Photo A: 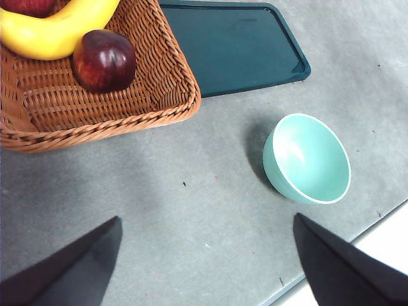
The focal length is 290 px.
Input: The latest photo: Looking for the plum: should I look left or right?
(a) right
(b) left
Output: b
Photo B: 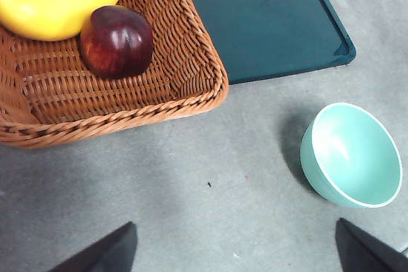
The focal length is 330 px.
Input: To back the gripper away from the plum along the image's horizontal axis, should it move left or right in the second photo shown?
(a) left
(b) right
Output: b
